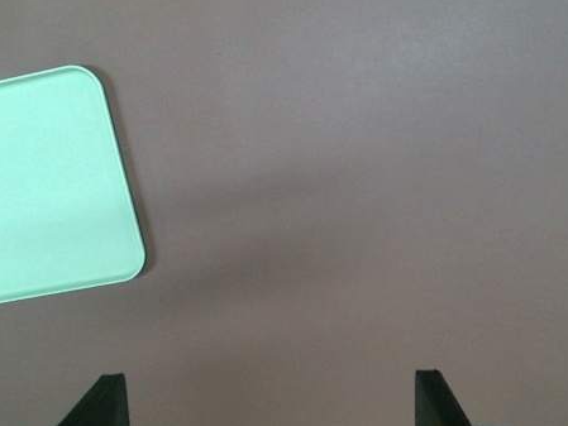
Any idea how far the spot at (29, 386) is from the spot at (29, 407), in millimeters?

32

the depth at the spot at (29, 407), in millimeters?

678

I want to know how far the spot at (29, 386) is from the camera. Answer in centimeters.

67.1

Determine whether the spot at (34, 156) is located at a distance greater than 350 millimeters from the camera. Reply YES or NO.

YES

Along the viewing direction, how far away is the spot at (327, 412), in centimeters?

63.7

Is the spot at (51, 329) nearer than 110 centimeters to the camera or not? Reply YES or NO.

YES

